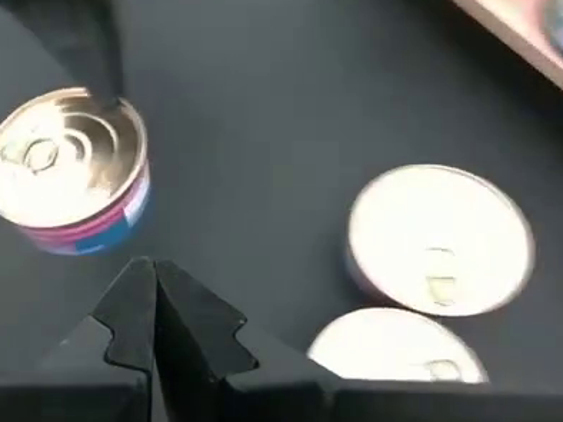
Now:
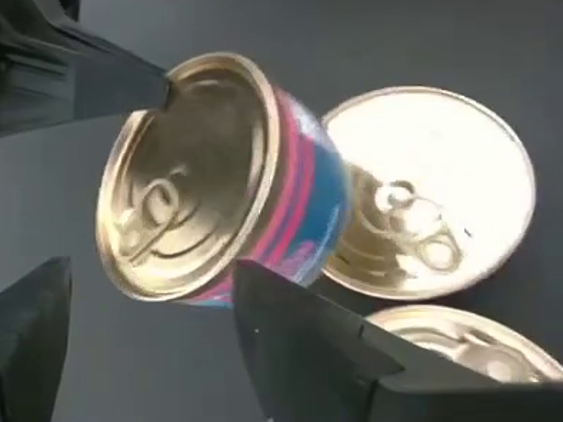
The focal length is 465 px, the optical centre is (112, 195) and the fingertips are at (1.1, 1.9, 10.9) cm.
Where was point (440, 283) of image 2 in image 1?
[437, 309]
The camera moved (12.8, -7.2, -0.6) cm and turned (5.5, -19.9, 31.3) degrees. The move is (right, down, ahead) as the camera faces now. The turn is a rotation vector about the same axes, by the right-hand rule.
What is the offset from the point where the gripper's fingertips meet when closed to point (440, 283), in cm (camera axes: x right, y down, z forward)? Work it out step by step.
In image 1: (437, 309)
Lens distortion: small
With the camera's turn undone = (437, 309) rotated by (-5.5, 19.9, -31.3) degrees = (809, 86)
Shift in x = 809 - 440 = 369 px
Pixels from centre = 809 - 112 = 697 px
Depth = (focal length * move right - pixels from centre * move ahead) / shift = (465 * 12.8 - 697 * (-0.6)) / 369 = (5952 - (-418.2)) / 369 = 6370.2 / 369 = 17.3 cm
Right of the camera ≈ 12.4 cm
Down from the camera ≈ 3.3 cm
From the fingertips = (right, down, depth) - fingertips = (12.4, 3.3, 17.3) - (1.1, 1.9, 10.9) = (11.3, 1.4, 6.4) cm
Would the fingertips close on that exact spot? no
